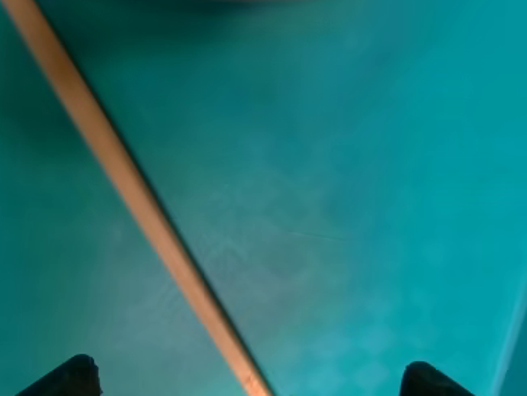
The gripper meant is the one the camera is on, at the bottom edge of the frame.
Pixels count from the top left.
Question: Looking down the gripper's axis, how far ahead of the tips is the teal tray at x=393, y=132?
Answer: About 6.3 cm

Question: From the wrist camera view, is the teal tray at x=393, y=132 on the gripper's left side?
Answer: No

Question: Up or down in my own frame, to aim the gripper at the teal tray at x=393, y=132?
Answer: Up

